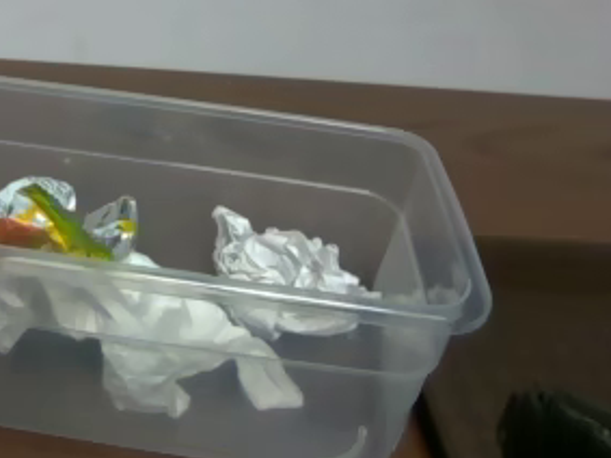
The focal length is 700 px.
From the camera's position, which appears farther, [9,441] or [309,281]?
[309,281]

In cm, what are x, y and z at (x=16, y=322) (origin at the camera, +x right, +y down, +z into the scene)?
(-10.2, 3.4, 23.7)

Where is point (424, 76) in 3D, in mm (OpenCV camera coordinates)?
(102, -136, 648)

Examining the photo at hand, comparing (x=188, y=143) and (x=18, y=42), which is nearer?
(x=188, y=143)

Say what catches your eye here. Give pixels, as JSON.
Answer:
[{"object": "clear tub", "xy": [121, 111]}]

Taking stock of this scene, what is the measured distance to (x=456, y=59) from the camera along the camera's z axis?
2.112 ft

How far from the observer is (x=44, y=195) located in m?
0.256

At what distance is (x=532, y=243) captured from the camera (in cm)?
45.9

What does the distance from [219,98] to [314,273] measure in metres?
0.281

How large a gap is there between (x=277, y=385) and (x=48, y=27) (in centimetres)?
42.9

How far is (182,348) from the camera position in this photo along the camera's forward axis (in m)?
0.245

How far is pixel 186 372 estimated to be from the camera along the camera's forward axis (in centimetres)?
25.2

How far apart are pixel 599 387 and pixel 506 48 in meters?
0.364

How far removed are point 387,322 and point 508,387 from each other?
14.4cm

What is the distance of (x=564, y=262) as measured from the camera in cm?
45.2

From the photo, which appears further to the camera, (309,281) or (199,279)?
(309,281)

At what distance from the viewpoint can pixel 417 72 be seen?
0.644 metres

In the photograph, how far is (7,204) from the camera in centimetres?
25.4
